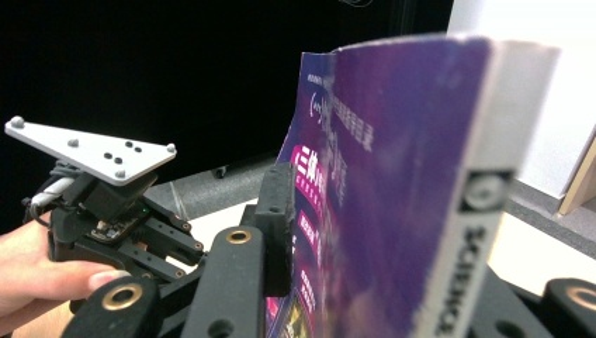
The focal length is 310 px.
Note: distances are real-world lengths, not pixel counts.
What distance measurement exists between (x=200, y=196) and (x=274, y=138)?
481mm

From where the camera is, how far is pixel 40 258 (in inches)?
7.71

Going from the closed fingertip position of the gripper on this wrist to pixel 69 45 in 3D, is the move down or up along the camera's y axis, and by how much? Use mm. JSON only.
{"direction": "up", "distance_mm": 406}

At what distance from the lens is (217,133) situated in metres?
1.428

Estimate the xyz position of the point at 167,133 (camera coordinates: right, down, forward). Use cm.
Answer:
(-55.4, -15.5, 130.9)

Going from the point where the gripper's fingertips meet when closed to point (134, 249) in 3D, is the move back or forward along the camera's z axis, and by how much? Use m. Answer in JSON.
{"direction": "forward", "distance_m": 0.101}

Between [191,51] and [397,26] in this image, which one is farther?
[397,26]

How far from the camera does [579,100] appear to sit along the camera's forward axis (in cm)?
112.5

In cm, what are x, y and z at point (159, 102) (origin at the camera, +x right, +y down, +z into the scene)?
(-55.1, -26.9, 122.2)

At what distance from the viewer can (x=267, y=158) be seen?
6.056 feet

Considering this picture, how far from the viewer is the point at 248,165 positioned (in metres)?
1.788

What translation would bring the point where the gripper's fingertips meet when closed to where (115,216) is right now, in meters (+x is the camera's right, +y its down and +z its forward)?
(-0.135, 0.026, 0.099)

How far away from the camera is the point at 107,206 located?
0.653 ft

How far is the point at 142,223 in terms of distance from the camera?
0.239 m

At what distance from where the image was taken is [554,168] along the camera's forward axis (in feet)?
4.148

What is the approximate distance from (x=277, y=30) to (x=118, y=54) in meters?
0.622

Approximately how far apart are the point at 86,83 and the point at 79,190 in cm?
110.3

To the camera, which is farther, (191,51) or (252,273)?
(191,51)

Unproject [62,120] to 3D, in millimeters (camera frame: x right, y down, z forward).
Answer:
(-839, -174, 1085)

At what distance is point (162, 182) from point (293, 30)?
90.8 cm

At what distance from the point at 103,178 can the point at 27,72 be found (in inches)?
44.25

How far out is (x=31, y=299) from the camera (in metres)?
0.198

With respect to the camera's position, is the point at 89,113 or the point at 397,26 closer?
the point at 89,113

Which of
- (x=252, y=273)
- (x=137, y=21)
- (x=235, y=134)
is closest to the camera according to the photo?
(x=252, y=273)

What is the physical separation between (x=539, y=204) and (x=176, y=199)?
1.697 metres

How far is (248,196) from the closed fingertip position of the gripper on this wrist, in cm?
144.5

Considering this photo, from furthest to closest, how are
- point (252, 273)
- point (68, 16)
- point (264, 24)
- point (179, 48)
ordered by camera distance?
point (264, 24) → point (179, 48) → point (68, 16) → point (252, 273)
